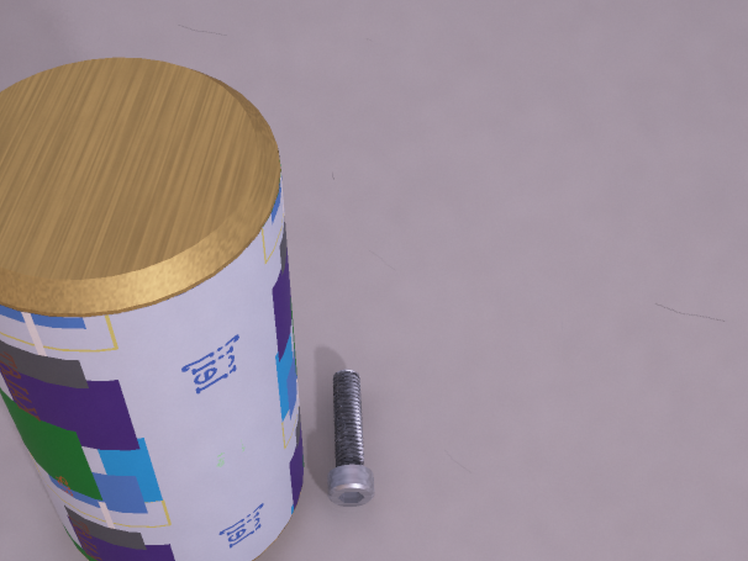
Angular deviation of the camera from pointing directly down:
39 degrees
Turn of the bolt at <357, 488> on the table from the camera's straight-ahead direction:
4 degrees
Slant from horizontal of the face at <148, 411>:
90 degrees
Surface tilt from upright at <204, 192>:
90 degrees
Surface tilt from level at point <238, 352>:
90 degrees
